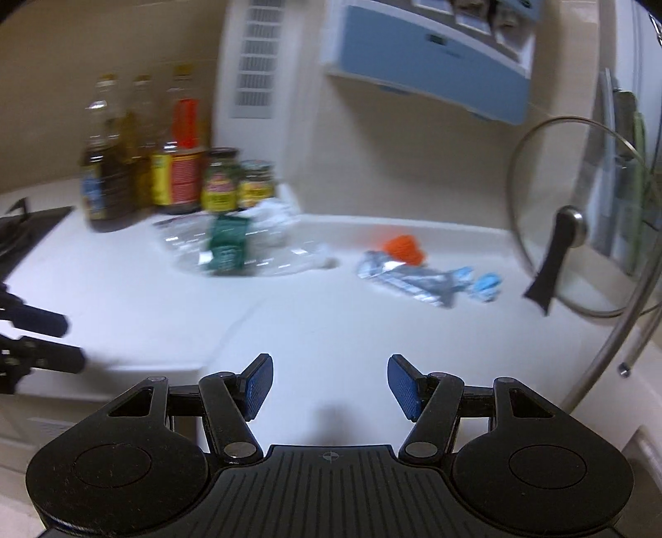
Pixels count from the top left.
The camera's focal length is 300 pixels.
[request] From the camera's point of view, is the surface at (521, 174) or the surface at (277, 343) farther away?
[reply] surface at (521, 174)
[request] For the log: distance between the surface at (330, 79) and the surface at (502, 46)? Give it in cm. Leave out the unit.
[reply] 26.4
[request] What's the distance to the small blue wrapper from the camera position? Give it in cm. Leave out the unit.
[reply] 41.1
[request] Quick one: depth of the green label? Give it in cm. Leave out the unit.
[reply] 37.6
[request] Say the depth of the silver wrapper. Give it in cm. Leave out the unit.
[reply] 41.2
